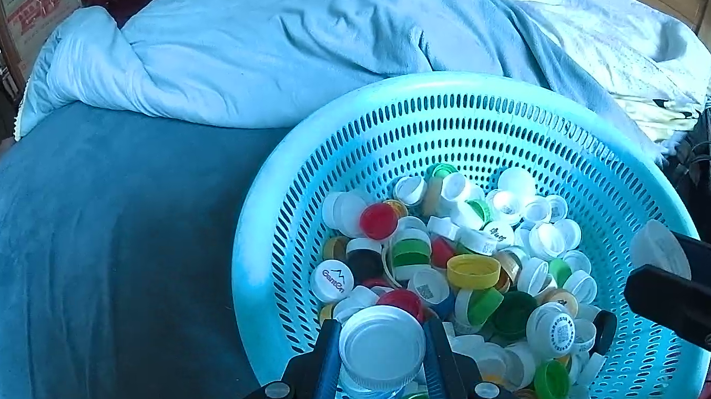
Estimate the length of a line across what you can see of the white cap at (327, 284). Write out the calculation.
Real span ~ 3.3 cm
Endpoints: (316, 296), (347, 265)
Span in pixels = sqrt((347 - 316)**2 + (296 - 265)**2) = 44 px
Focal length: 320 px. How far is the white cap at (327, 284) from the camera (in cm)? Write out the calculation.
Distance = focal length * real span / span in pixels = 320 * 3.3 / 44 = 24.0 cm
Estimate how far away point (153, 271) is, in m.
0.28
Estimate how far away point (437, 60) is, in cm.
34.6
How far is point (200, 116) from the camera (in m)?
0.41
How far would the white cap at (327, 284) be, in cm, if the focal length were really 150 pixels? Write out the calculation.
Distance = focal length * real span / span in pixels = 150 * 3.3 / 44 = 11.2 cm
